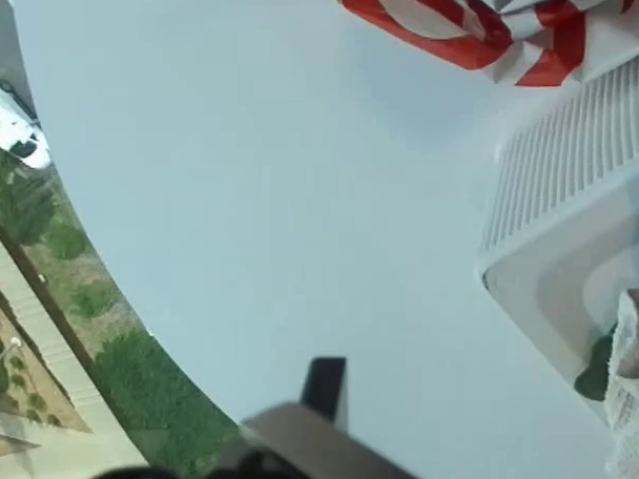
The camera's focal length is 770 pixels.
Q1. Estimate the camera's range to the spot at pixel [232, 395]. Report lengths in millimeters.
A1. approximately 851 mm

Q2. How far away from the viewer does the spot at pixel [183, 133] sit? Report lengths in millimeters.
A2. approximately 671 mm

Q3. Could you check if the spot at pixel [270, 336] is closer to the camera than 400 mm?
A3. no

